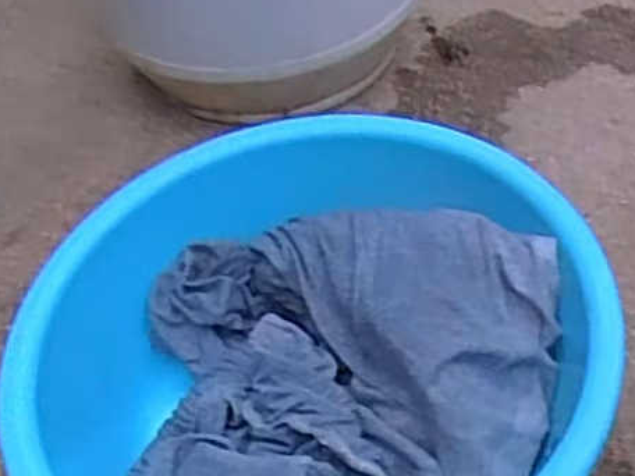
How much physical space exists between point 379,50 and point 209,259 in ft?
0.90

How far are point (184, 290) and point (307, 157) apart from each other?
125mm

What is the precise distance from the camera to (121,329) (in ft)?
2.03

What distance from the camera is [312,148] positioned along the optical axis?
627 millimetres

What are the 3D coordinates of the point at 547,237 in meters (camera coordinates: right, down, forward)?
(0.146, 0.000, 0.546)

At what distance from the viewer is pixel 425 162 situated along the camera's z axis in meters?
0.61

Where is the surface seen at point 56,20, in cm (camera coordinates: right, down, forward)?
(-28.6, -24.3, 101.6)

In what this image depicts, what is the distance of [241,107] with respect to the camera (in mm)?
814

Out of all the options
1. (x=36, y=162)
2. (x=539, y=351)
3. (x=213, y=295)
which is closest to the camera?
(x=539, y=351)

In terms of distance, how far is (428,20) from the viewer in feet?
3.01

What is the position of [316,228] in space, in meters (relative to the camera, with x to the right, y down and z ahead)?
(0.001, -0.006, 0.613)

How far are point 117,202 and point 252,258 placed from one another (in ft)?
0.32

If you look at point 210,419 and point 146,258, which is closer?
point 210,419

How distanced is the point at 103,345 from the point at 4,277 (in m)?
0.17

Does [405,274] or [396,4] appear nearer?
[405,274]

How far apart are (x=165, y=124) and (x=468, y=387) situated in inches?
17.69

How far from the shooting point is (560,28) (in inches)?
34.86

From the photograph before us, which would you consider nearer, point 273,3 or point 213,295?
point 213,295

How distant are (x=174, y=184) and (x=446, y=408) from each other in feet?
0.81

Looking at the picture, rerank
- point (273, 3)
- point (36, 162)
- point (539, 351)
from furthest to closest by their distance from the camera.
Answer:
point (36, 162) → point (273, 3) → point (539, 351)

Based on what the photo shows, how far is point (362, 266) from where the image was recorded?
22.54 inches

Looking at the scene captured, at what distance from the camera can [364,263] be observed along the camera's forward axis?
573 mm

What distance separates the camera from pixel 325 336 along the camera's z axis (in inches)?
23.25
